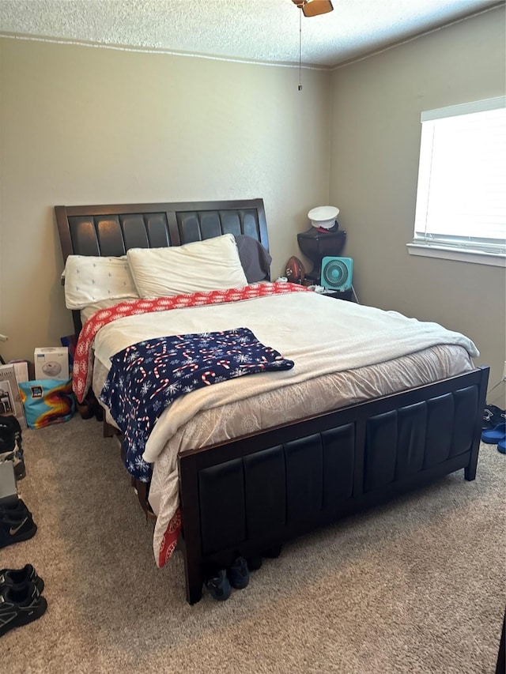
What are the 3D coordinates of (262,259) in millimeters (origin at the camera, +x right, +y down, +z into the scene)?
(70, -597, 3686)

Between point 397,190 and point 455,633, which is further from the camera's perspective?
point 397,190

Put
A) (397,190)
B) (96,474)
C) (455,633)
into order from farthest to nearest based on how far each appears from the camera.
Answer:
(397,190) > (96,474) > (455,633)

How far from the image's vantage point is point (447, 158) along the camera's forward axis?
10.4 feet

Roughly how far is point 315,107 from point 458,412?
291 cm

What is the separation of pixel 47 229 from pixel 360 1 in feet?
7.69

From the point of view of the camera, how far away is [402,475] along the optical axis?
2088 mm

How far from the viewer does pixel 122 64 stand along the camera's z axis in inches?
126

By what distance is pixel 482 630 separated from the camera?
1567 millimetres

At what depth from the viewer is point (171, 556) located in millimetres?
1885

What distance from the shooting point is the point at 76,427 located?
116 inches

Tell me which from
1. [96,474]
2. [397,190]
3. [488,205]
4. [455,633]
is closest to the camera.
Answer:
[455,633]

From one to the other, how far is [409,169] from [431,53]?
715 millimetres

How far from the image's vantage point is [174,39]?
3.13 metres

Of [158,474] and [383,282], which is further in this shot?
[383,282]

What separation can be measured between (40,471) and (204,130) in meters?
2.60

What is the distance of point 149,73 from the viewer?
3299 mm

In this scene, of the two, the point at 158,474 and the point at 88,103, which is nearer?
the point at 158,474

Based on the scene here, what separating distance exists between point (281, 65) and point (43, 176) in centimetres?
200

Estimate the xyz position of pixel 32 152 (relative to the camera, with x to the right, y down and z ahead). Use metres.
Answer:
(-1.42, -1.19, 3.08)

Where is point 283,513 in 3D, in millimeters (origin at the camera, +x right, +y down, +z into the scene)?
(115, 668, 1803)

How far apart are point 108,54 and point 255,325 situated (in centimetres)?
216

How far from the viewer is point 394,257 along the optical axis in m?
3.64
